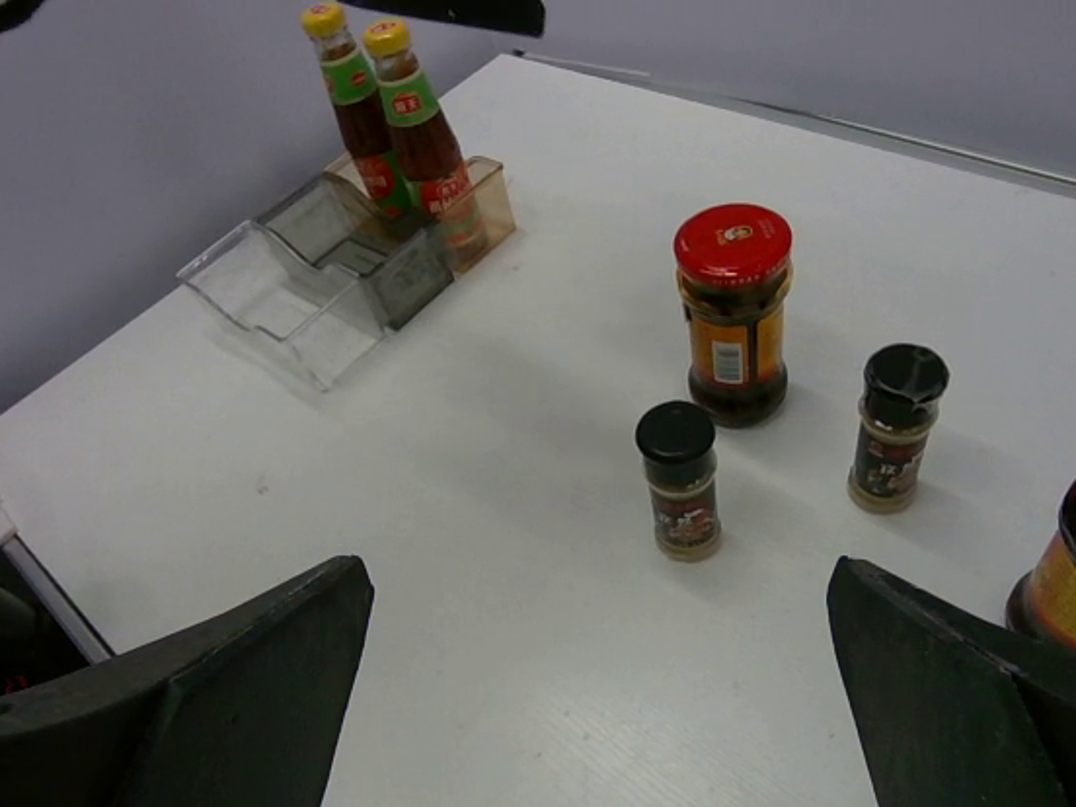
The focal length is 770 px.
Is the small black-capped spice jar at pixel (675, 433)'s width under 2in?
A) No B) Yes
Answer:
B
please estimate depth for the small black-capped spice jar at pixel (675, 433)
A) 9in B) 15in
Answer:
B
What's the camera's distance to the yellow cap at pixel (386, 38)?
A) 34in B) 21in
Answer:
B
